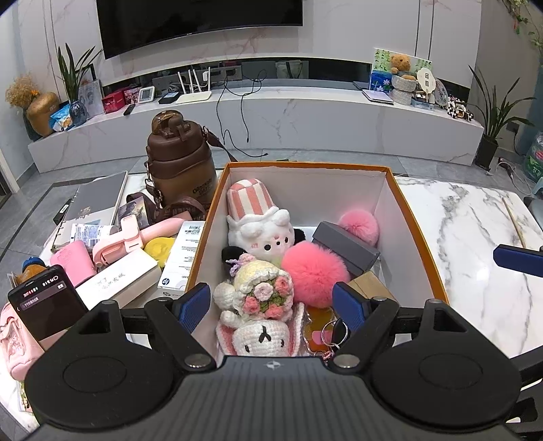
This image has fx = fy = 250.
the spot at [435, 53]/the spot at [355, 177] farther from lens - The spot at [435, 53]
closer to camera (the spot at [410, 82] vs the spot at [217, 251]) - The spot at [217, 251]
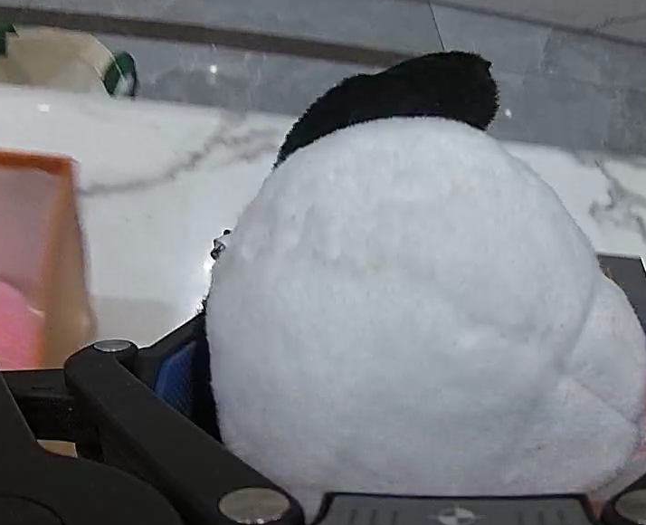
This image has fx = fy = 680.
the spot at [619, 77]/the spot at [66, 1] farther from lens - The spot at [619, 77]
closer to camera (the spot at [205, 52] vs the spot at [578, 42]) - The spot at [205, 52]
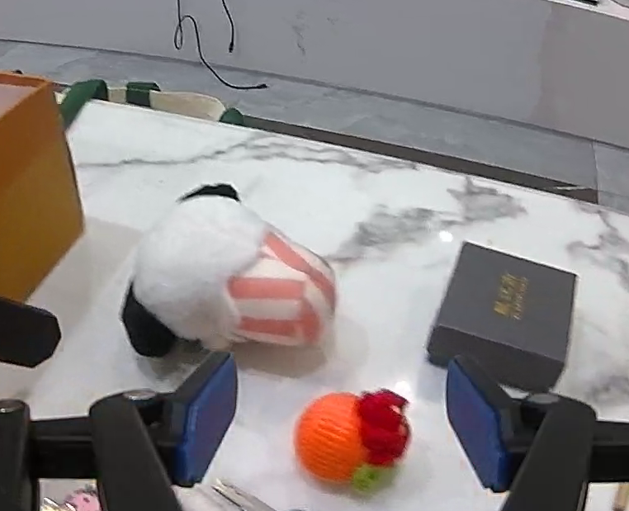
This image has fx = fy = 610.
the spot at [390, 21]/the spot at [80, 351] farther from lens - The spot at [390, 21]
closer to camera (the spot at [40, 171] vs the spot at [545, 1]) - The spot at [40, 171]
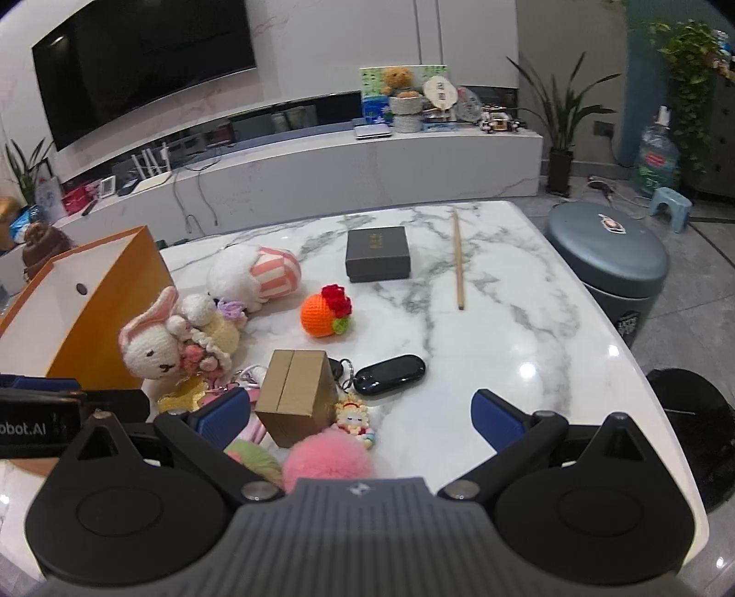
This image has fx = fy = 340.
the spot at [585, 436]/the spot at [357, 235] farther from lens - The spot at [357, 235]
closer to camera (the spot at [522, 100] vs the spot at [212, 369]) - The spot at [212, 369]
